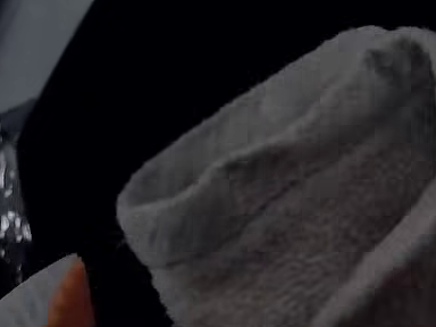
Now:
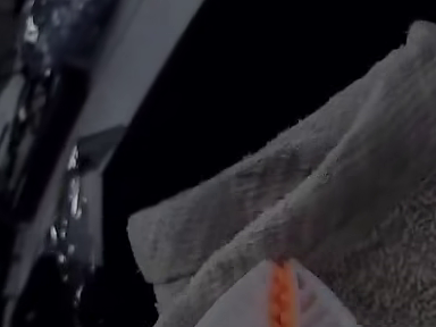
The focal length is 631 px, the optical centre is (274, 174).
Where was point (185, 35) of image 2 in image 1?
[94, 7]
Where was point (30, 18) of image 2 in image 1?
out of view
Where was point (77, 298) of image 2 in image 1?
[18, 272]
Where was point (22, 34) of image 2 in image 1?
out of view
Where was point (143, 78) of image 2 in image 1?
[46, 50]
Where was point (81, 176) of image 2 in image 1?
[6, 151]
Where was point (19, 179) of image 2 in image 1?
out of view
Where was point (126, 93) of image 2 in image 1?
[28, 65]
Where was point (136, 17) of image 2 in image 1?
out of view
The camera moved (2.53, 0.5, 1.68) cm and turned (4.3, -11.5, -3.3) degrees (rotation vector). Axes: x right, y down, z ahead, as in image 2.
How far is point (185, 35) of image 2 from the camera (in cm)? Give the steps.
In image 1: (94, 7)
Lens distortion: too large to triangulate
Estimated depth ~ 41.1 cm
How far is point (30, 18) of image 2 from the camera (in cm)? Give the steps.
In image 1: out of view, so can't triangulate
Estimated depth ~ 72.9 cm
